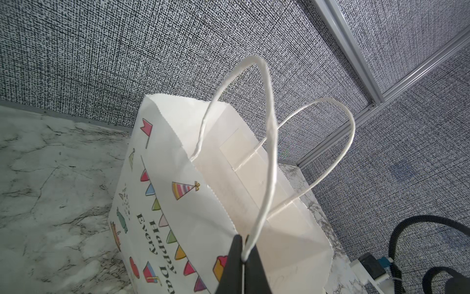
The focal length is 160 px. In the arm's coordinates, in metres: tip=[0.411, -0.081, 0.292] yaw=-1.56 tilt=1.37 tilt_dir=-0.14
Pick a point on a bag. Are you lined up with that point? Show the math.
Bag: at (183, 204)
Where the gripper would land, going straight down: (204, 264)
Error right in the image ≈ -0.024 m
Error up in the image ≈ 0.034 m
Image right, in the arm's axes = (cos(yaw), sin(yaw)) = (cos(-1.56), sin(-1.56)) = (0.011, -1.000)
Image up, in the arm's axes = (-sin(yaw), cos(yaw)) = (1.000, 0.011)
Move = error right × image right + error up × image up = -0.024 × (0.011, -1.000) + 0.034 × (1.000, 0.011) = (0.034, 0.024) m
Target = tip + move = (0.411, -0.081) + (0.034, 0.024) = (0.445, -0.057) m
Length of the move = √(0.034² + 0.024²) = 0.042 m
Lined up (within 0.02 m)? 0.042 ≥ 0.02, so no
